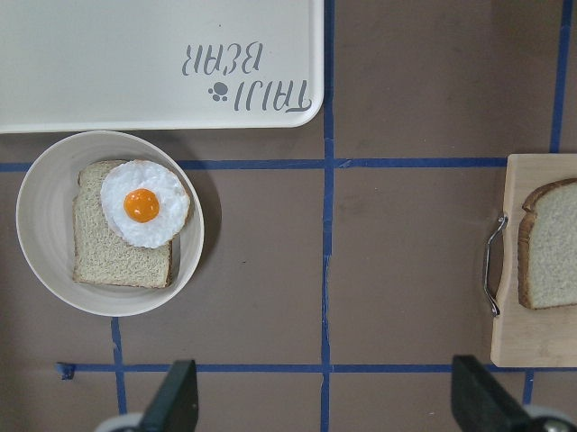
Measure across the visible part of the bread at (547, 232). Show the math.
Real size ~ 13.1 cm
Endpoints: (547, 184), (547, 307)
Size in the image = 307 - 184 = 123 px
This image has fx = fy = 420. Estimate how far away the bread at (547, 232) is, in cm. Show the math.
Distance = focal length * real size / size in the image = 420 * 13.1 / 123 = 44.7 cm
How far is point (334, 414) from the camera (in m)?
0.50
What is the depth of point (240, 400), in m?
0.50
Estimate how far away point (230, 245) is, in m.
0.47
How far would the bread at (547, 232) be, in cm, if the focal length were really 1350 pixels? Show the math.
Distance = focal length * real size / size in the image = 1350 * 13.1 / 123 = 143.8 cm
